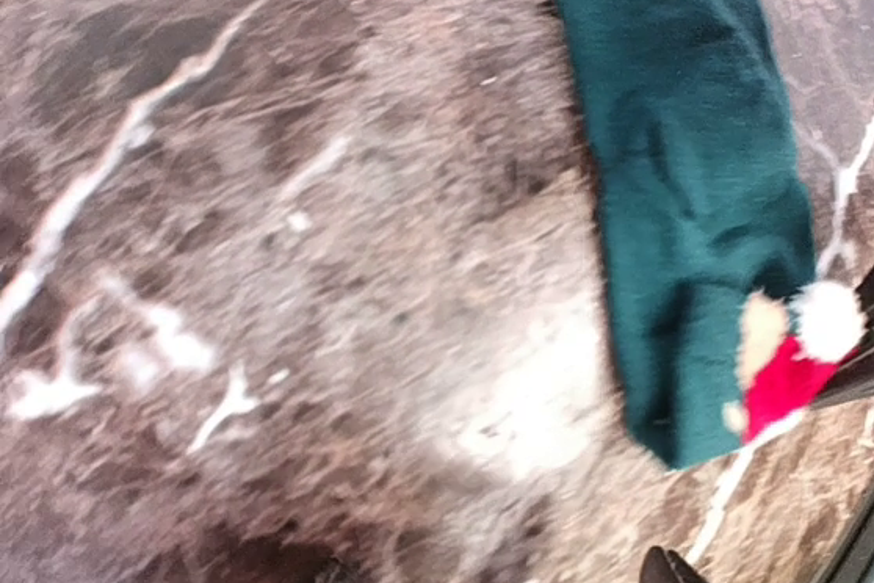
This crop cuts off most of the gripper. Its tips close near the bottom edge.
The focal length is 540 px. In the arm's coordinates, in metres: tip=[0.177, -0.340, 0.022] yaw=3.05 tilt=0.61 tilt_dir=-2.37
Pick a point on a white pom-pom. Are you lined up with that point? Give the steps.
White pom-pom: pixel (830, 318)
Going straight down, the gripper lands at: (465, 545)
Gap right in the picture ≈ 0.086 m
Gap up in the picture ≈ 0.046 m
Picture right, in the arm's axes = (cos(yaw), sin(yaw)) = (cos(3.05), sin(3.05)) = (-0.996, 0.091)
Picture up, in the arm's axes = (-sin(yaw), cos(yaw)) = (-0.091, -0.996)
Move = gap right * picture right + gap up * picture up = 0.086 * (-0.996, 0.091) + 0.046 * (-0.091, -0.996) = (-0.090, -0.038) m
Target = tip + move = (0.177, -0.340) + (-0.090, -0.038) = (0.087, -0.378) m
Distance to move = sqrt((-0.090)^2 + (-0.038)^2) = 0.098 m
Lined up (within 0.02 m)? 0.098 >= 0.02, so no
